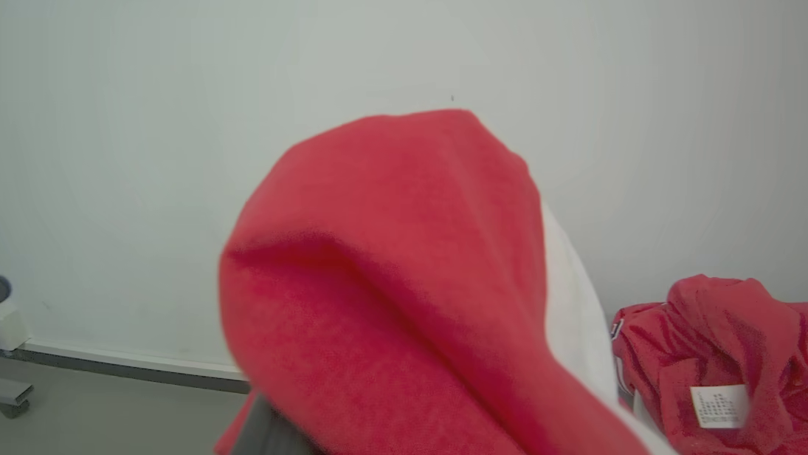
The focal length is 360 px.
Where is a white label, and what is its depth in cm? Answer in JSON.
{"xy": [719, 407], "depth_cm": 22.7}
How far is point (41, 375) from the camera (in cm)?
84.9
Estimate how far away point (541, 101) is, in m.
0.483
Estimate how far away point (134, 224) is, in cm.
68.2
